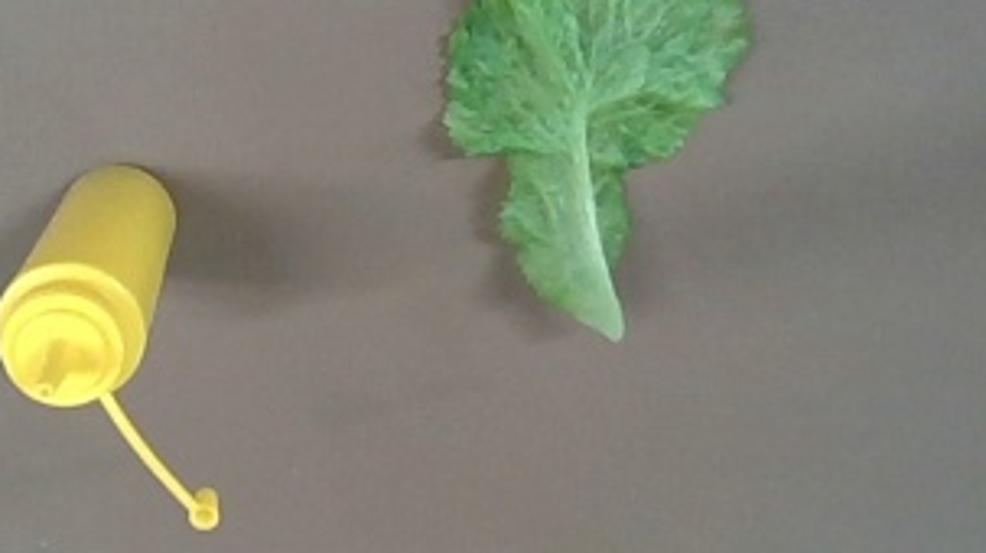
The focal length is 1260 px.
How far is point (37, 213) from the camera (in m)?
0.526
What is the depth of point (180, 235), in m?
0.533
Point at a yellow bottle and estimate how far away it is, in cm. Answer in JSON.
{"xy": [82, 294], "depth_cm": 38.8}
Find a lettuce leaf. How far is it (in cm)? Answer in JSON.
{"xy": [603, 34], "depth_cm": 49.5}
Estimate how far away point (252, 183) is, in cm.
52.7
